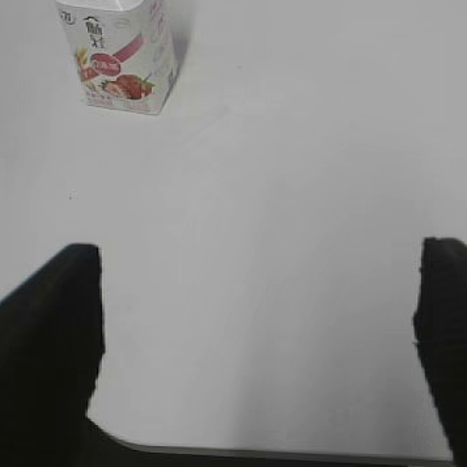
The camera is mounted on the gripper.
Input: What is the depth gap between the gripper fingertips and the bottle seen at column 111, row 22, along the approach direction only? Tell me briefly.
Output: Something like 278 mm.
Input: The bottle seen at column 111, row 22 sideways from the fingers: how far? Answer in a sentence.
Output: My estimate is 83 mm to the left.
